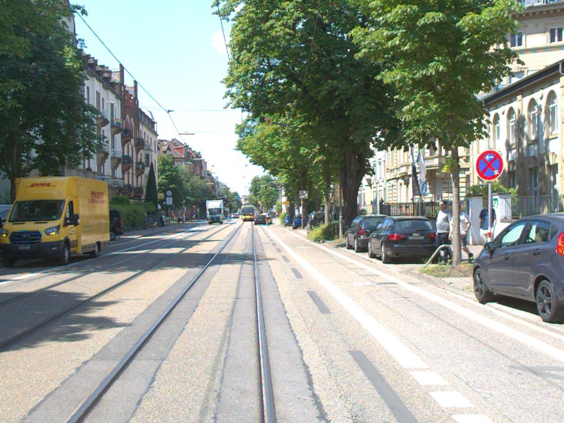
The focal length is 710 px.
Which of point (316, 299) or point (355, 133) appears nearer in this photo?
point (316, 299)

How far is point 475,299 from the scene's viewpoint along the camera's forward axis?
13088mm

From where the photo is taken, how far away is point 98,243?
26.9m

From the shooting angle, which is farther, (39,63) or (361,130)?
(39,63)

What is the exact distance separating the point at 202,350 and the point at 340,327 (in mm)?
2211

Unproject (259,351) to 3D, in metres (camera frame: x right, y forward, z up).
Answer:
(-0.26, 8.00, -1.50)

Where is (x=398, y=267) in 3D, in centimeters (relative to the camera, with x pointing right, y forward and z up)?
(325, 1992, -149)

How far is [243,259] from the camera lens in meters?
23.5

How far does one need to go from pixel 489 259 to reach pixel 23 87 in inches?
982

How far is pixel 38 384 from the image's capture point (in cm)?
638

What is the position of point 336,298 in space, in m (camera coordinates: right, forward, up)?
(0.97, 12.62, -1.47)

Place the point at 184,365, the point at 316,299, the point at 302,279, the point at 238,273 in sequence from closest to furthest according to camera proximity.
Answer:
the point at 184,365 < the point at 316,299 < the point at 302,279 < the point at 238,273

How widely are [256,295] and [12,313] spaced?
433 centimetres

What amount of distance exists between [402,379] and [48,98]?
2942cm

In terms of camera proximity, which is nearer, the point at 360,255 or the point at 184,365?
the point at 184,365

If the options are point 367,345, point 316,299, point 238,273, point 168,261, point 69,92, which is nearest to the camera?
point 367,345

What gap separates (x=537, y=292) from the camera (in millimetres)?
10356

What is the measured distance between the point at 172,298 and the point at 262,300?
1.69m

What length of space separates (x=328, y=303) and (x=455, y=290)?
3699mm

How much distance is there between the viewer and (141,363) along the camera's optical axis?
739 cm

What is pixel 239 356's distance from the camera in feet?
25.1

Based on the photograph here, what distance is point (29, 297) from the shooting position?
13.2 meters

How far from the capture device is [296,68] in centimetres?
3733
